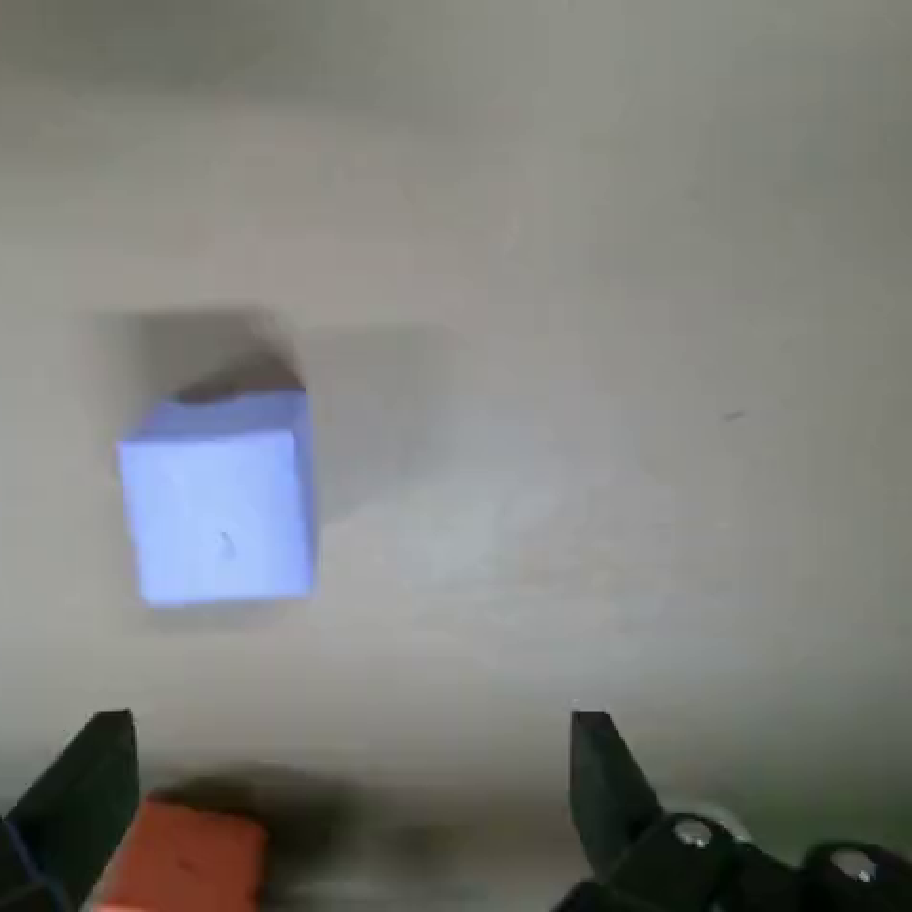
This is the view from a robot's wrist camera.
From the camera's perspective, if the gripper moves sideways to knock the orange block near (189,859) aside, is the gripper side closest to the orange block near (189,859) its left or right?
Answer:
left
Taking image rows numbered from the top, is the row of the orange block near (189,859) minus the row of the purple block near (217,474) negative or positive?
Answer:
positive
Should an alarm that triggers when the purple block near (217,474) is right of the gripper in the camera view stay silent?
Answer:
yes
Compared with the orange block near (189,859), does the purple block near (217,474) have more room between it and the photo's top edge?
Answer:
no
